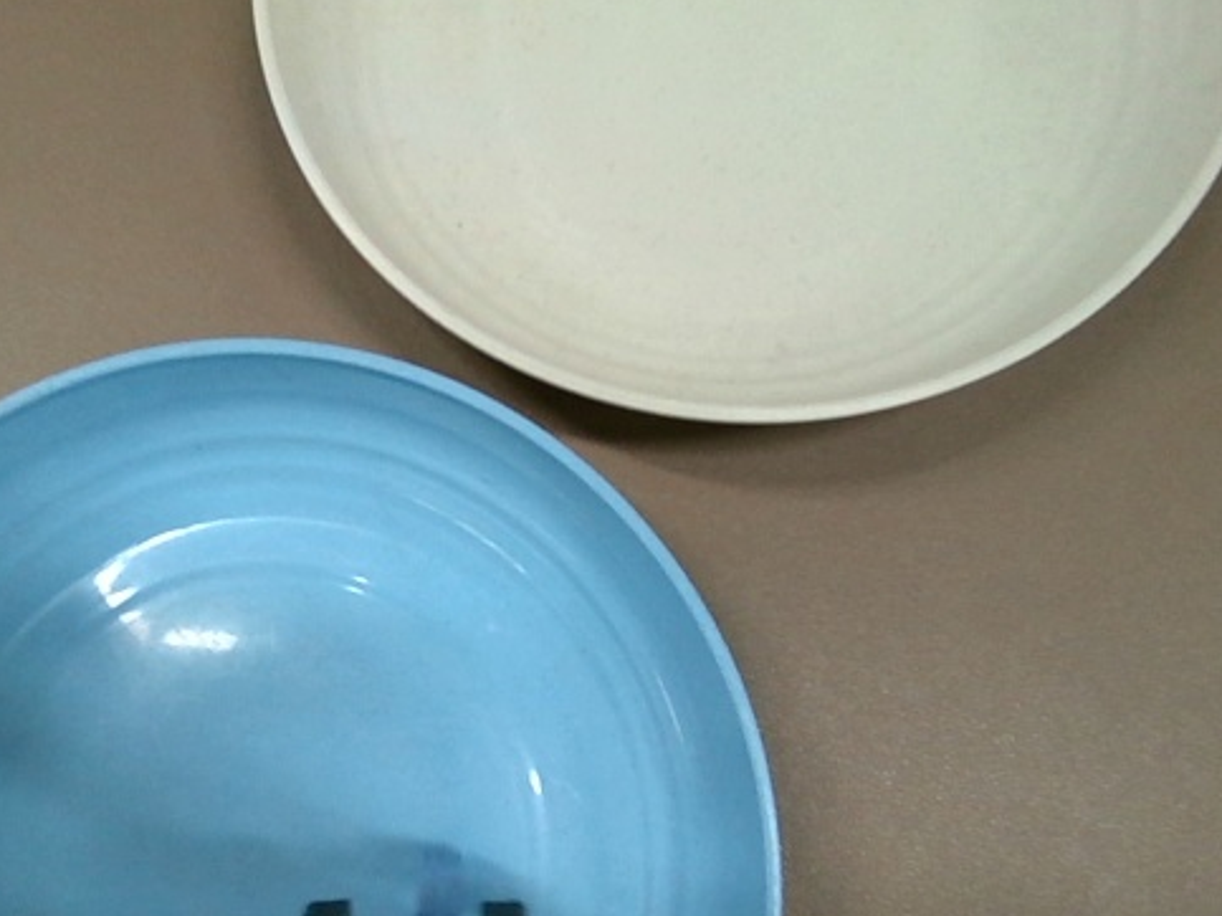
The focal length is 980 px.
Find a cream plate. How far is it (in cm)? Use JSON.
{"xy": [750, 213], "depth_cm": 20.9}
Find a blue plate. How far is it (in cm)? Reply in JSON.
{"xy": [44, 742], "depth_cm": 20.2}
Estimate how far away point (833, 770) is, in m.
0.20
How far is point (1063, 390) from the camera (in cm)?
20.5
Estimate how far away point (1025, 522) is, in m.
0.20
